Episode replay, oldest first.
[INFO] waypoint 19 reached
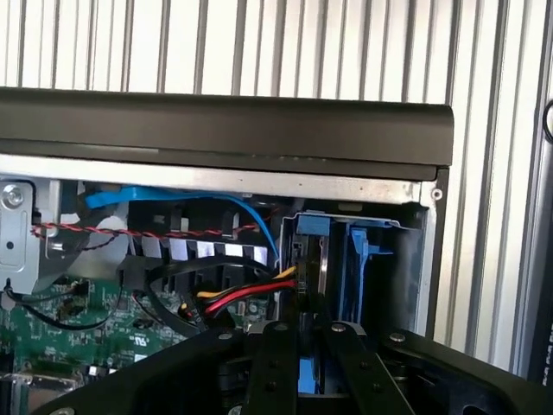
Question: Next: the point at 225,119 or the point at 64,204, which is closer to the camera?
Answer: the point at 225,119

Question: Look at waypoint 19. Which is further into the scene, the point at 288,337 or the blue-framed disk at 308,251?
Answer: the blue-framed disk at 308,251

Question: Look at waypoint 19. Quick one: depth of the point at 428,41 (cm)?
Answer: approx. 31.9 centimeters

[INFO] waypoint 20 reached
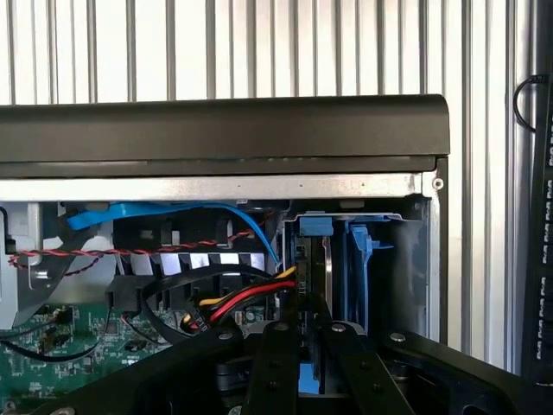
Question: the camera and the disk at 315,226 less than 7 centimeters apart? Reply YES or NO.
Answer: NO

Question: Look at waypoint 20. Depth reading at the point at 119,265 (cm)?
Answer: approx. 23.5 centimeters

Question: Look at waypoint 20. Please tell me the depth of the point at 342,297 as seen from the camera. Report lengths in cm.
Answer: approx. 21.1 centimeters

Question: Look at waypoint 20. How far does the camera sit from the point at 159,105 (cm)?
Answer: approx. 16.1 centimeters

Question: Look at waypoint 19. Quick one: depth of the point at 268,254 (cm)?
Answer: approx. 23.9 centimeters

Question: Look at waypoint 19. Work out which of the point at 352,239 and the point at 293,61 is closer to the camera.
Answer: the point at 352,239

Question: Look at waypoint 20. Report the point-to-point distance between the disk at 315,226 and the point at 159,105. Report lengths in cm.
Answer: approx. 9.5 centimeters

